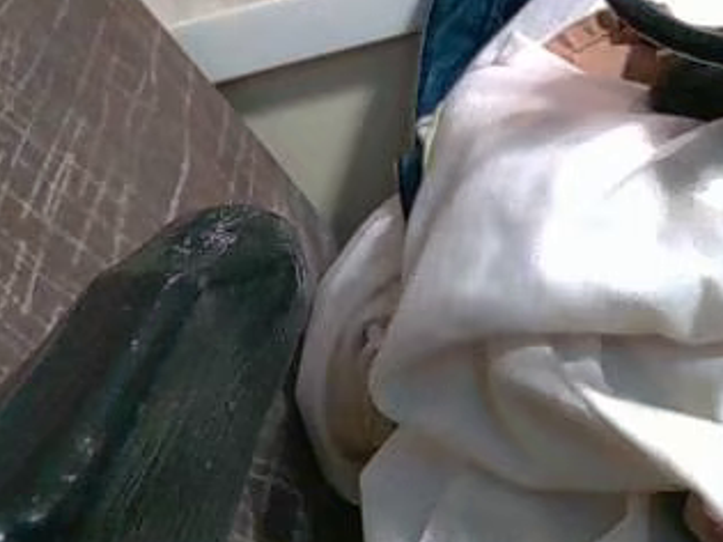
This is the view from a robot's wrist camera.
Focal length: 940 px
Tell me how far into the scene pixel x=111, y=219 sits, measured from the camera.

It's 32 centimeters away.

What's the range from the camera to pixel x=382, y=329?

It's 33 centimeters away.

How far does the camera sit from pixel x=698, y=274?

Close to 19 centimeters.

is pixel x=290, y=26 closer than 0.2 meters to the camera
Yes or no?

No.

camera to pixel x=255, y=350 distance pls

Pixel x=255, y=350 sits about 9 centimeters away.

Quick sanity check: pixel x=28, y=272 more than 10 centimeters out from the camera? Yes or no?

Yes.

